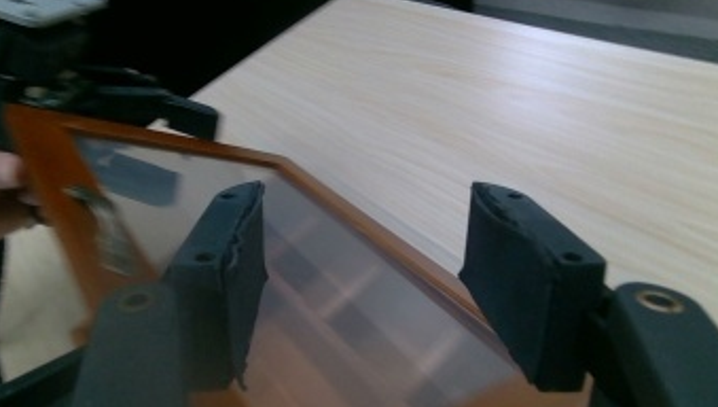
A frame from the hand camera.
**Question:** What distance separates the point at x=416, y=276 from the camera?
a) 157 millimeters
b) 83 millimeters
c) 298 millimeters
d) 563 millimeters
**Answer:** c

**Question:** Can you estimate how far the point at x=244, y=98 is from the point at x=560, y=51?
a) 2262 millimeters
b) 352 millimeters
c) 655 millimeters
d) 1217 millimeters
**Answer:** b

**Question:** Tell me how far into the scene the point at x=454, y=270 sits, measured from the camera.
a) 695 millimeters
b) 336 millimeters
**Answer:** b

